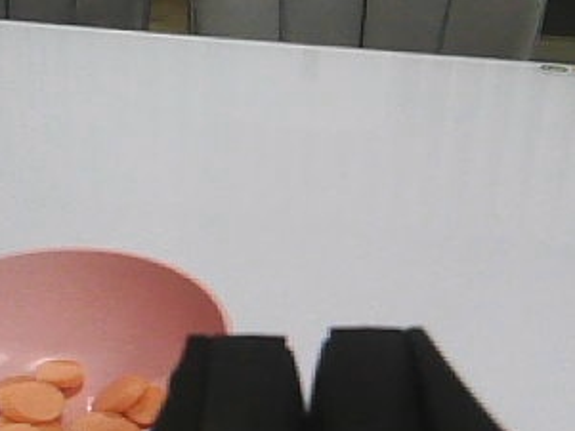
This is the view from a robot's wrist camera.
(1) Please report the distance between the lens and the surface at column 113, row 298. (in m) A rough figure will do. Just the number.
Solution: 0.41
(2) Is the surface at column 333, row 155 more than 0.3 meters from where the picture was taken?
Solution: yep
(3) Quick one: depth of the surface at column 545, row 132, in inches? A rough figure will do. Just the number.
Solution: 29
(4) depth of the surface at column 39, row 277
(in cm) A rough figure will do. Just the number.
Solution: 41
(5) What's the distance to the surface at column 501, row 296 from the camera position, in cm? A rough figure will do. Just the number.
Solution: 51
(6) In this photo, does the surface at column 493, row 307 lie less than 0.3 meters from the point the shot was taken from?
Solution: nope
